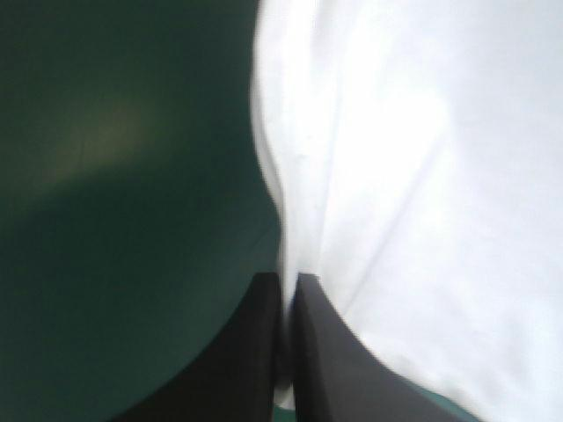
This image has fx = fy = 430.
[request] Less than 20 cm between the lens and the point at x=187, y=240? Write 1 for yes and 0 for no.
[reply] 0
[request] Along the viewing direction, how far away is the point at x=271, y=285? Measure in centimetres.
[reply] 10.8 cm.
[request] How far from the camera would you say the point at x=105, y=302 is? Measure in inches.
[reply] 9.6 in, roughly.
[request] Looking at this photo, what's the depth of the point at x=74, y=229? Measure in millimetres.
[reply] Maybe 249 mm.
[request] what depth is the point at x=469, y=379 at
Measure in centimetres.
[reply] About 22.7 cm.
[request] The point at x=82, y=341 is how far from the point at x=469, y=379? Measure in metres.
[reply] Best guess: 0.208 m.
